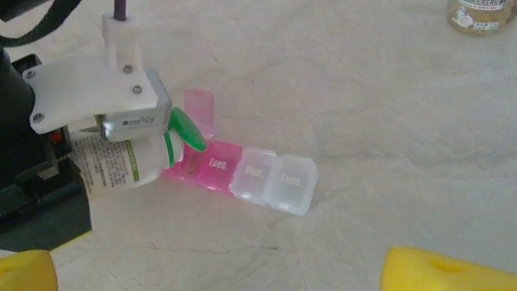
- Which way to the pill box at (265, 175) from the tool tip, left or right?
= right
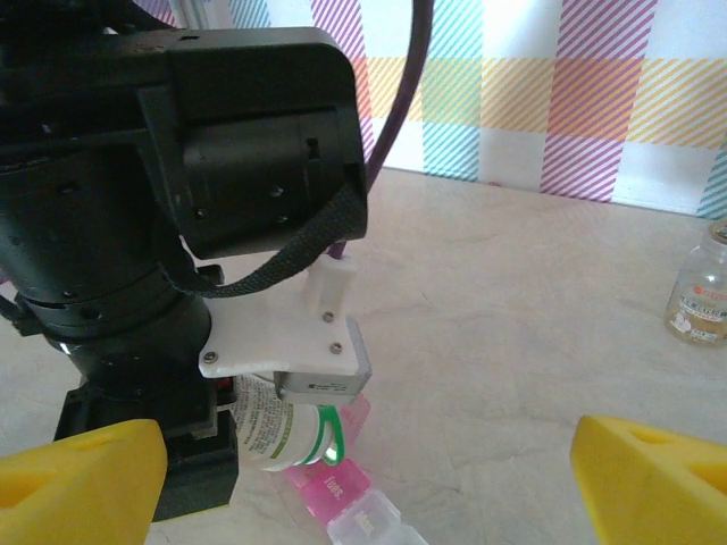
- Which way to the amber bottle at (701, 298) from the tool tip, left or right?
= right
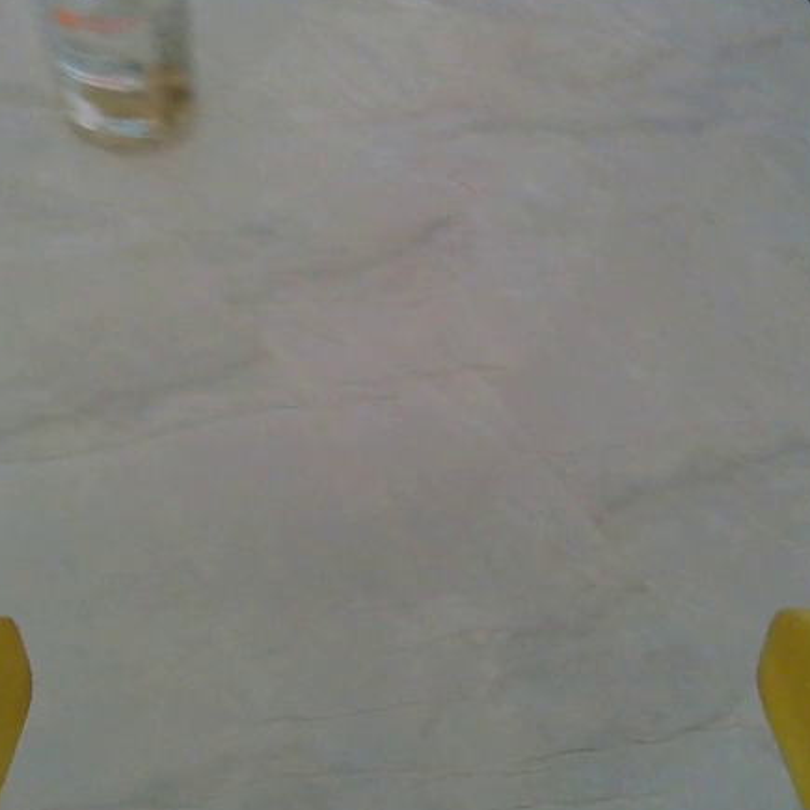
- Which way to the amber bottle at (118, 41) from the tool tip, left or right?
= left
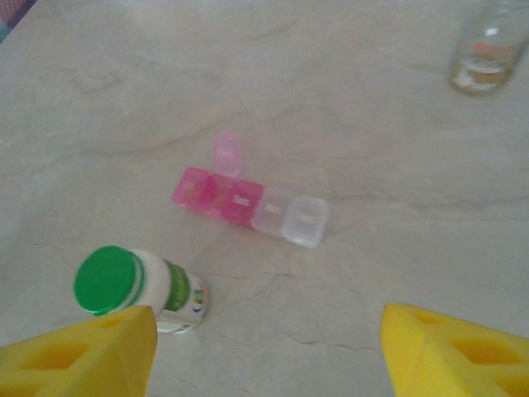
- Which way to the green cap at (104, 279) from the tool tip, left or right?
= left
